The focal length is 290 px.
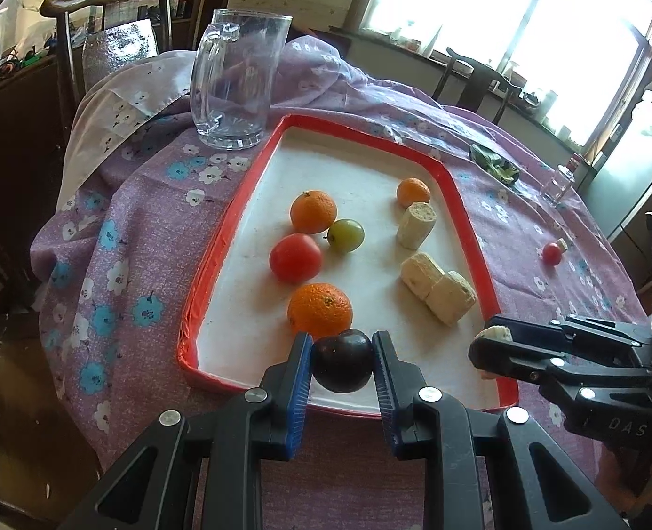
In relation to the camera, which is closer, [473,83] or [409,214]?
[409,214]

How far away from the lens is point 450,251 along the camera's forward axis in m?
0.27

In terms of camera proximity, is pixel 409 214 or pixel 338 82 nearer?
pixel 409 214

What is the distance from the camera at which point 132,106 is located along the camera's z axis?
0.24 m

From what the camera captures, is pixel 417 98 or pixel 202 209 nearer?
pixel 202 209

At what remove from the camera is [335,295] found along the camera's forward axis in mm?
160

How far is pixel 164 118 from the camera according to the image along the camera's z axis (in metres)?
0.27

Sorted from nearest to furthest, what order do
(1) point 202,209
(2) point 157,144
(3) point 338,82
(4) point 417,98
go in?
(1) point 202,209, (2) point 157,144, (3) point 338,82, (4) point 417,98

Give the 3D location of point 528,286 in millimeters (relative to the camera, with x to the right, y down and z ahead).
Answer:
(233, 25, 276)

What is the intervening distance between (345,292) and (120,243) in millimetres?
180

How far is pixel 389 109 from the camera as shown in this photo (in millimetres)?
484

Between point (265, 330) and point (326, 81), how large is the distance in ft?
1.30

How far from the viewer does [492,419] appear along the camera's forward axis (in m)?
0.07

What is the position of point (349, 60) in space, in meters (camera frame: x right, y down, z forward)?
(0.117, -1.184, 1.378)

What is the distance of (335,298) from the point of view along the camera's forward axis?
159 millimetres

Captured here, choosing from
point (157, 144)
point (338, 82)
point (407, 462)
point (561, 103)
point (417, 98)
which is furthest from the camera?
point (561, 103)

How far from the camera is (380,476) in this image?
5.08 inches

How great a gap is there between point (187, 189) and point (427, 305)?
22.3 centimetres

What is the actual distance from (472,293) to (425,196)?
12.6 centimetres

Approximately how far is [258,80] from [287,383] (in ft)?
0.94

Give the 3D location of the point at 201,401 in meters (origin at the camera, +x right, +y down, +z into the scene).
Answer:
(-0.068, 0.072, 0.133)

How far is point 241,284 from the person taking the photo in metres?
0.18

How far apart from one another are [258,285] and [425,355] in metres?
0.12
